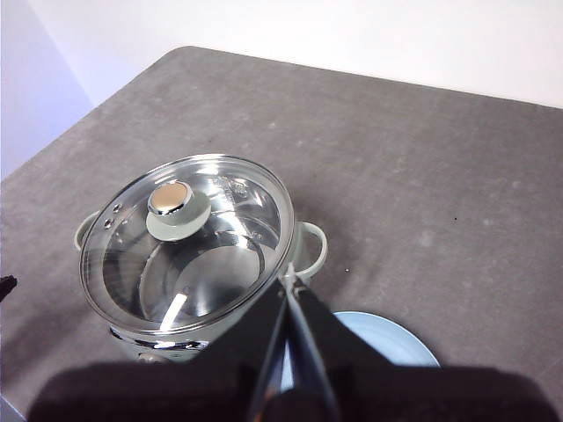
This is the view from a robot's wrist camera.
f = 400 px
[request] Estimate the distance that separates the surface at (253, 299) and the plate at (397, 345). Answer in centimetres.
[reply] 17.7 centimetres
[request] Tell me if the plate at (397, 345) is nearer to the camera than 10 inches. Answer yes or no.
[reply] no
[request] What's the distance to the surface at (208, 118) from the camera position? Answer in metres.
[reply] 0.800 metres
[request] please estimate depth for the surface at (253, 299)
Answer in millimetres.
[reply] 383 millimetres
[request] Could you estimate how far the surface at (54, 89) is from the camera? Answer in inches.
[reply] 55.5 inches
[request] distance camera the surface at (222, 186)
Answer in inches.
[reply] 20.2 inches
